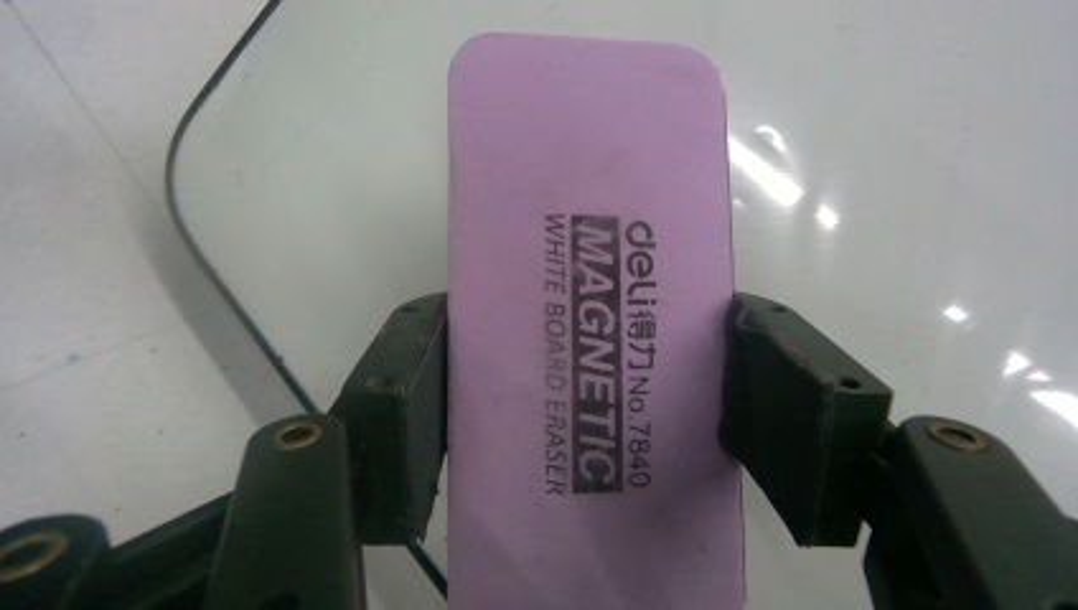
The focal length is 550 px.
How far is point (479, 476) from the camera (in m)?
0.084
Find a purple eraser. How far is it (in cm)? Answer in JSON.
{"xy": [596, 476], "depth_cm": 8.5}
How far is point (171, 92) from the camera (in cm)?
24.1
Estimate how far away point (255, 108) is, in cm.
16.5
